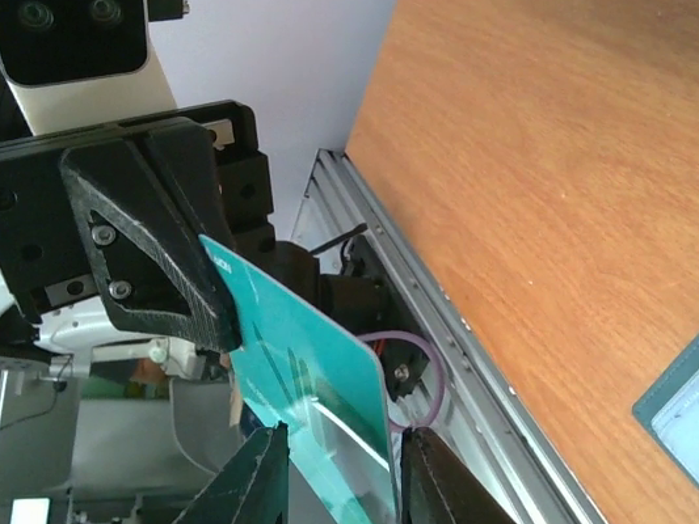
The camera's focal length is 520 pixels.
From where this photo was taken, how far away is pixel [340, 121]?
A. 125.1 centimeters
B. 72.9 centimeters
B
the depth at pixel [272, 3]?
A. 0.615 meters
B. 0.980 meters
A
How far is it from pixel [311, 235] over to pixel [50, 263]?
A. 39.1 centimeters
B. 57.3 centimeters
B
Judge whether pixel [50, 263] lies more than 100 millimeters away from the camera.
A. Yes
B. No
A
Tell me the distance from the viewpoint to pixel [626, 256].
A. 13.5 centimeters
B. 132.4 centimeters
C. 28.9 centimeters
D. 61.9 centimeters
C
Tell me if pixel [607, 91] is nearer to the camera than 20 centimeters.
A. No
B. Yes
A
